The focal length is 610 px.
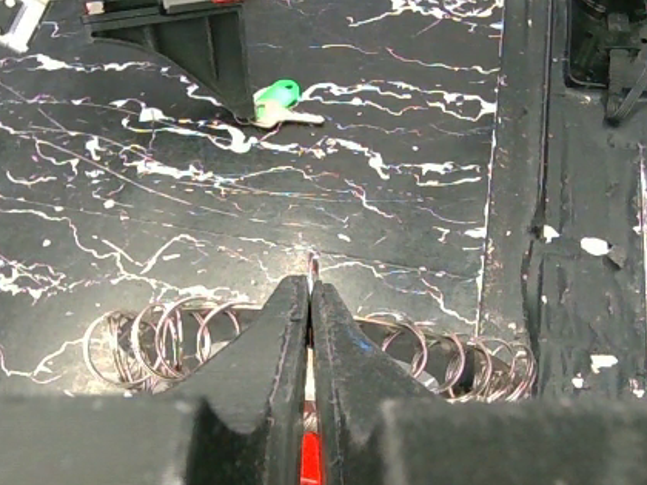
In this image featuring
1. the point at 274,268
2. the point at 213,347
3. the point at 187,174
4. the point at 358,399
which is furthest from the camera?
the point at 187,174

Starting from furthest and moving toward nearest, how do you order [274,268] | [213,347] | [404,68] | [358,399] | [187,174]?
[404,68], [187,174], [274,268], [213,347], [358,399]

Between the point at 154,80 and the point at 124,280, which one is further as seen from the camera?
the point at 154,80

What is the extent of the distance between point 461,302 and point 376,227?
7.3 centimetres

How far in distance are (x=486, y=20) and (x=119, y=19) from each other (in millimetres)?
285

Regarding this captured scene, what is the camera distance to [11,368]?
14.51 inches

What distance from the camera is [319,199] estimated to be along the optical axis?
0.412 m

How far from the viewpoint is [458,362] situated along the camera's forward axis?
352 mm

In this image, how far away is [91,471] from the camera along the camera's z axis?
32 millimetres

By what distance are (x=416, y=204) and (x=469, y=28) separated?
0.559ft

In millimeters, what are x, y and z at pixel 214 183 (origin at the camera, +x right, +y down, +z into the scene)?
(-76, -41, 422)

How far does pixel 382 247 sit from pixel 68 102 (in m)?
0.272

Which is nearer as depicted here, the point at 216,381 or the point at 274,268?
the point at 216,381

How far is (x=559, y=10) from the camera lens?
1.606ft

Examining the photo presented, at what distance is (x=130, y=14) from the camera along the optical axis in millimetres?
365

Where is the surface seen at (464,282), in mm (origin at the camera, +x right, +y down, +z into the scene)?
(88, 25, 379)

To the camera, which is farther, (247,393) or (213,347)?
(213,347)

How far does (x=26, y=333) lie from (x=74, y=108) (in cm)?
18.1

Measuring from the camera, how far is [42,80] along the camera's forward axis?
18.75 inches

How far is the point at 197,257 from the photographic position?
1.301 ft

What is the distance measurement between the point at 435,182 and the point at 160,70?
23.5 centimetres

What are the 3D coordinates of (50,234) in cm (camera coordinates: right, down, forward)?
(-18.8, -0.5, 41.0)

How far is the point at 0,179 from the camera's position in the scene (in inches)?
17.07
